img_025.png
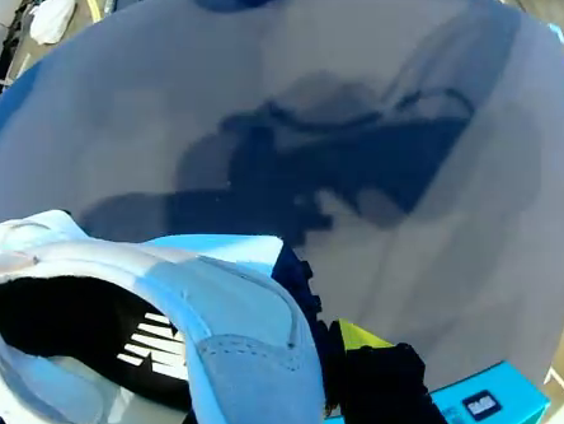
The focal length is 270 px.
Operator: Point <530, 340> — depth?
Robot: ~301 mm.
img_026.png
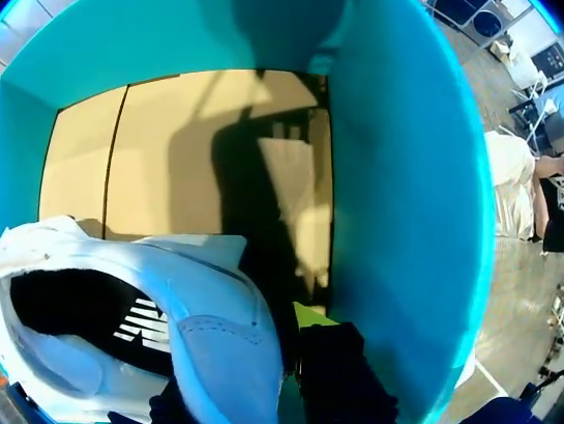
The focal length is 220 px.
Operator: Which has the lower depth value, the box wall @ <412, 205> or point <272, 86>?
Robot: The box wall @ <412, 205>.
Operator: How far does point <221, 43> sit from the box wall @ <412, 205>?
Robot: ~190 mm.
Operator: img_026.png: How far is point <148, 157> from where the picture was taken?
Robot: ~168 mm.
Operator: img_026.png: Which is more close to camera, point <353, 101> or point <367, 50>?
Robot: Point <367, 50>.
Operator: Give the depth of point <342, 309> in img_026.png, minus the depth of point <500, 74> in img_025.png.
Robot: -105 mm.
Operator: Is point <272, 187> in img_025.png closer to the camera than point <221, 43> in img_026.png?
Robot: No.
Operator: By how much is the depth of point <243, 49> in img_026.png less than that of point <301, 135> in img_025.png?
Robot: 117 mm.
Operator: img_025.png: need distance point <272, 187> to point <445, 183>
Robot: ~200 mm.
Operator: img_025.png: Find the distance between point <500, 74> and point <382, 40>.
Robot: ~191 mm.
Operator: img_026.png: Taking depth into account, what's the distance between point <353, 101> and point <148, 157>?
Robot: ~175 mm.
